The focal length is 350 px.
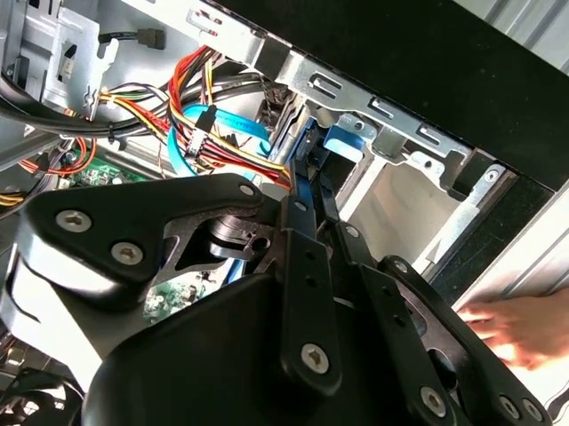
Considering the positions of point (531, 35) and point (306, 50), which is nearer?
point (306, 50)

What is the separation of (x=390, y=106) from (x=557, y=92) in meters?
0.058

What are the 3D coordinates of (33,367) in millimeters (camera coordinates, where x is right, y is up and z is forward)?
(-246, -155, 343)

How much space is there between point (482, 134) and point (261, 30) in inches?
3.49

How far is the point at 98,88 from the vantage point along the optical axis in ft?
0.757

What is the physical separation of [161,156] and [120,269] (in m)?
0.258

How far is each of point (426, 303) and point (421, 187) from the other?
0.391ft

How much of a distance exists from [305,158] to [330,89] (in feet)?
0.132

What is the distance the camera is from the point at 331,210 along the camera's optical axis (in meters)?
0.135

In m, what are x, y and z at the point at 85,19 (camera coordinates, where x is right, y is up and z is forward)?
(-0.121, 0.117, 0.212)

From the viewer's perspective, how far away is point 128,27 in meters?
0.262

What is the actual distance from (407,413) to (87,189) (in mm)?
81

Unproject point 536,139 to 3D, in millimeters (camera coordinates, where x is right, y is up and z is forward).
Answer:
(95, 27, 131)

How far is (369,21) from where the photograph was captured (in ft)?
0.372

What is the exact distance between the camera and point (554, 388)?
49.4 cm

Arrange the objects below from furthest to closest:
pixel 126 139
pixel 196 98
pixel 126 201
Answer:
pixel 126 139
pixel 196 98
pixel 126 201

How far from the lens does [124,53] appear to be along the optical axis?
0.888ft

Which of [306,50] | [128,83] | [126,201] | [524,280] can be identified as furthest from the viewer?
[524,280]

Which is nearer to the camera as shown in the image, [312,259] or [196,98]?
[312,259]

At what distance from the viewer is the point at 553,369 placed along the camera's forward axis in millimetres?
350

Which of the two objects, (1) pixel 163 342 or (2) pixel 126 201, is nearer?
(1) pixel 163 342

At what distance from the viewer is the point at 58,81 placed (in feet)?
0.749

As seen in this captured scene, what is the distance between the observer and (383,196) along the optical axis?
0.909 feet
